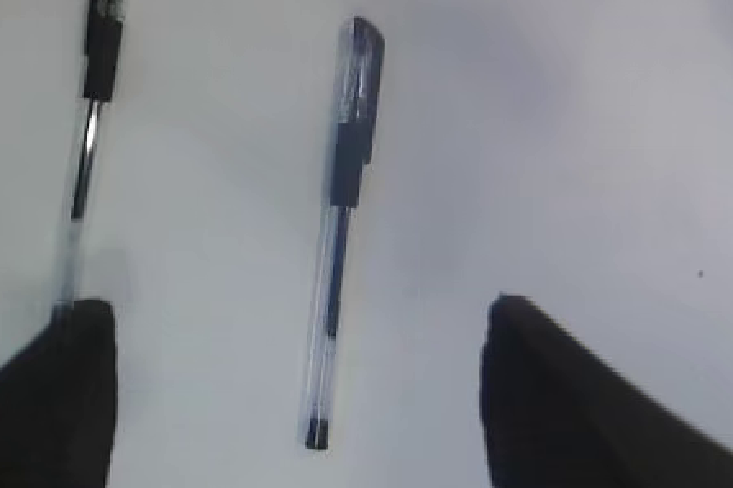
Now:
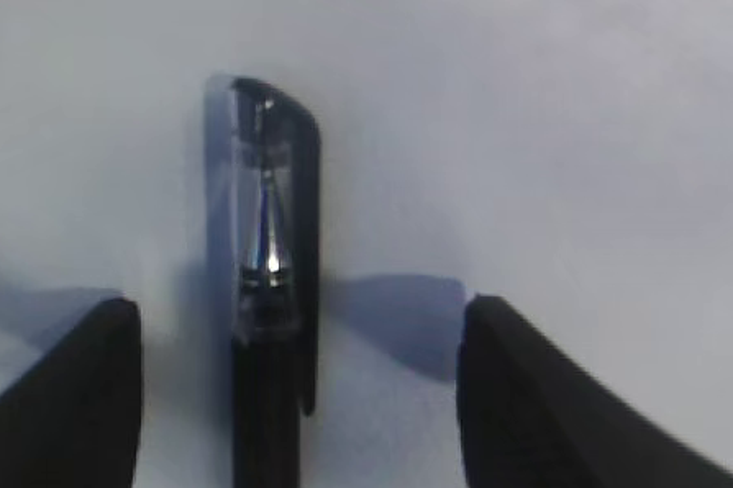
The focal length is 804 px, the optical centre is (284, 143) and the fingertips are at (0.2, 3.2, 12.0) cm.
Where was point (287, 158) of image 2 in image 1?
[369, 52]
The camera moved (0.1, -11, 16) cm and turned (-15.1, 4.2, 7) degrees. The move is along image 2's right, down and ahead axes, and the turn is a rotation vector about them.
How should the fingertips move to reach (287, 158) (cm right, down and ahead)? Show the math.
Match in image 1: (369, 52)
Lens distortion: small
Without the rotation = (369, 52) rotated by (15.1, -4.2, -7) degrees = (287, -180)
Shift in y = -180 − 158 = -338 px
Pixels from centre = -180 − 143 = -323 px
Depth = (focal length × move down − pixels from centre × move ahead) / shift = (804 × (-11) − (-323) × 16) / (-338) = (-8844 − (-5168)) / (-338) = -3676 / (-338) = 10.9 cm
Right of the camera = (x − centre x) × depth / focal length = (287 − 284) × 10.9 / 804 = 0.0 cm
Down from the camera = (y − centre y) × depth / focal length = (158 − 143) × 10.9 / 804 = 0.2 cm
From the fingertips = (right, down, depth) − fingertips = (0.0, 0.2, 10.9) − (0.2, 3.2, 12.0) = (-0.2, -3.0, -1.1) cm
Is that point where the fingertips would close? no
